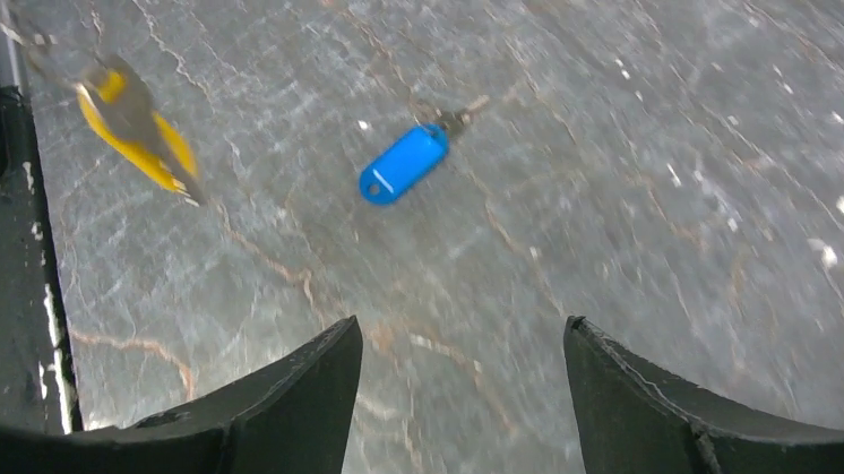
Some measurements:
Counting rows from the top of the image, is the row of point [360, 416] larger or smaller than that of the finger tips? The row number is larger for point [360, 416].
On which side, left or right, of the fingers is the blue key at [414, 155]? For the blue key at [414, 155], it's left.
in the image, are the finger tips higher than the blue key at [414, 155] No.
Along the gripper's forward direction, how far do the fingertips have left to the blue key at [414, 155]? Still 10.4 centimetres.
